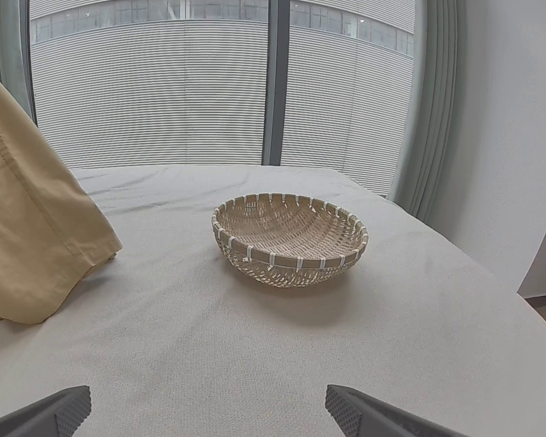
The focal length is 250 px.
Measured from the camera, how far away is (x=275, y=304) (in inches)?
14.20

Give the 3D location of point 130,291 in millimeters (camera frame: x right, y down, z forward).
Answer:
(-212, 107, 333)

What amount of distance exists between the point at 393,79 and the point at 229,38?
97.0 centimetres

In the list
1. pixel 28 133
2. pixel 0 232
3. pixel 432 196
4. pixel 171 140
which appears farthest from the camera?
pixel 432 196

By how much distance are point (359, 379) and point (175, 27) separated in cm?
165.7

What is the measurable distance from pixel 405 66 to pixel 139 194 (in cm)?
166.8

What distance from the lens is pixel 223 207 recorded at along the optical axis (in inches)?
19.49

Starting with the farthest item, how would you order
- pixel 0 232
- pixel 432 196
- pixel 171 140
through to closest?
pixel 432 196
pixel 171 140
pixel 0 232

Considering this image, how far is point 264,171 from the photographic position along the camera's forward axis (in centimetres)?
124.7

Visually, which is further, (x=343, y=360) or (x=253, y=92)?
(x=253, y=92)

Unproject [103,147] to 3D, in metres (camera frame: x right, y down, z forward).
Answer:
(-0.962, -0.456, 1.281)

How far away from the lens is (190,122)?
139.0cm

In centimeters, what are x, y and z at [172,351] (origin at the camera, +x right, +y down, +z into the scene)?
(-11.1, 15.1, 24.9)

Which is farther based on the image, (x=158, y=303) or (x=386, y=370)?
(x=158, y=303)

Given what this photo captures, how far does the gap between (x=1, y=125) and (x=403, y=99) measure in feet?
6.08

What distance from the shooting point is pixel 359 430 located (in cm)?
6.9

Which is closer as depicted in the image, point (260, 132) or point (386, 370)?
point (386, 370)

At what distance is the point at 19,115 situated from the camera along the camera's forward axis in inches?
9.26

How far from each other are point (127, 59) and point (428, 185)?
191.7cm

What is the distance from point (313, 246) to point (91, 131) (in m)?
1.44

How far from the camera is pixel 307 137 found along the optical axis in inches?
58.99

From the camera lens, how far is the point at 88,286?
32.5 centimetres

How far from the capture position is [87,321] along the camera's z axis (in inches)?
10.26
